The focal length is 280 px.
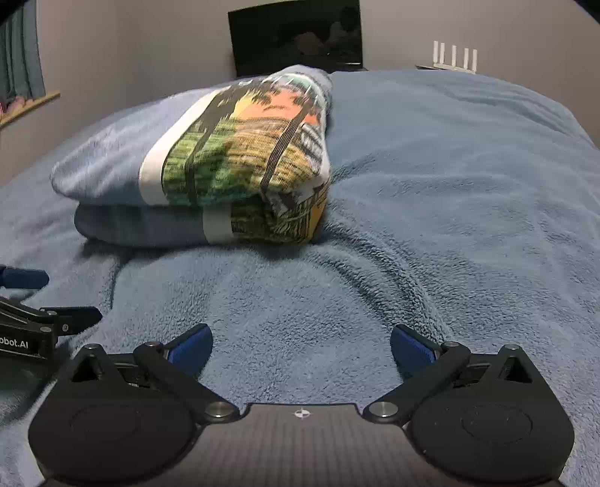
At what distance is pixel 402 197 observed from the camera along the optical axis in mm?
233

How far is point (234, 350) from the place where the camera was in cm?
14.4

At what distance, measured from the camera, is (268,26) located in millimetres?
1134

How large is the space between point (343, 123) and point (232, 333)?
0.342m

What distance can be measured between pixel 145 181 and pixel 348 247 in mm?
143

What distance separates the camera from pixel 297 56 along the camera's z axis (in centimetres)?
126.5

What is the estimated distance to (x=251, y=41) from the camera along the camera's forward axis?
3.896 feet

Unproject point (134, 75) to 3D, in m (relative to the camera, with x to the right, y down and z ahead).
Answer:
(-1.081, -1.206, 1.268)

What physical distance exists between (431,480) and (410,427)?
0.056 feet

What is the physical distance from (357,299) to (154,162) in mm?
155

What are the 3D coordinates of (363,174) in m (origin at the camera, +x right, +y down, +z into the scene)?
(0.065, -0.088, 0.268)

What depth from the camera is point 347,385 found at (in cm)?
12.7

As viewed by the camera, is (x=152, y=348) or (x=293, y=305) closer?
(x=152, y=348)

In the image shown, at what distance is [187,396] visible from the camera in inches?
2.39

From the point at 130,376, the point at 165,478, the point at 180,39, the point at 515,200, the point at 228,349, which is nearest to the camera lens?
the point at 165,478

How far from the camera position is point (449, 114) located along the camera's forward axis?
0.402m

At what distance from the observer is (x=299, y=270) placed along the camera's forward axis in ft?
0.589

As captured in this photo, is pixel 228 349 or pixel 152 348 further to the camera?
pixel 228 349

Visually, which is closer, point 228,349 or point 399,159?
point 228,349

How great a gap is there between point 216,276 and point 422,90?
0.635 metres

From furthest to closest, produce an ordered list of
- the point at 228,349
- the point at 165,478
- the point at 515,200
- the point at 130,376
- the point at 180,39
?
1. the point at 180,39
2. the point at 515,200
3. the point at 228,349
4. the point at 130,376
5. the point at 165,478

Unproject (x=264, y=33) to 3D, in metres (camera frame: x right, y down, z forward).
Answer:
(-0.196, -1.274, 1.165)

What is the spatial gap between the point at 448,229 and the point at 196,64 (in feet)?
5.721
